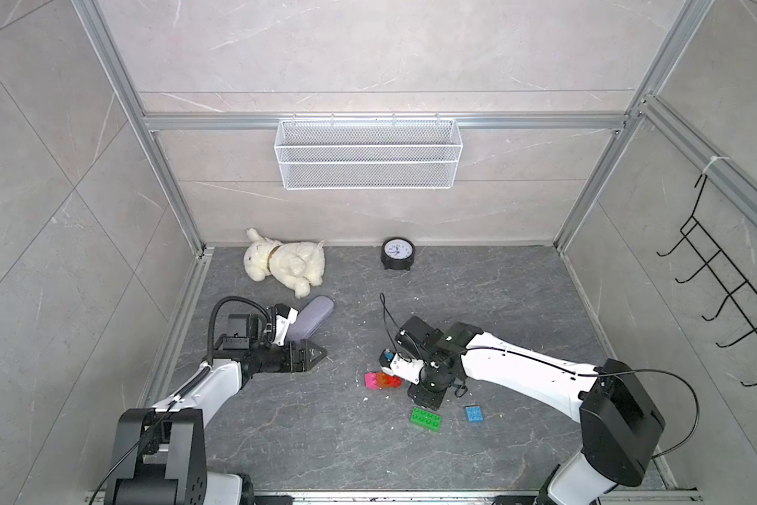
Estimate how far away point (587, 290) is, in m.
1.17
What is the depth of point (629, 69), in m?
0.86
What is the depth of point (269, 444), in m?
0.85
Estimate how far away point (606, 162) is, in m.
1.01
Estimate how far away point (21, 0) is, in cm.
62.5
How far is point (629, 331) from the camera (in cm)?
98.2
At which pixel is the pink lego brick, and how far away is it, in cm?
(370, 380), 90.4 cm
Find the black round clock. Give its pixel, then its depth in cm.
(398, 253), 117.4 cm
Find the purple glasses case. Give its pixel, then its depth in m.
(310, 317), 1.019 m
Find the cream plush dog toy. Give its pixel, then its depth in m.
(298, 265), 1.032 m
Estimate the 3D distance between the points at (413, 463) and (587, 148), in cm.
90.7
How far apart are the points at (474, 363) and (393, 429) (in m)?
0.37
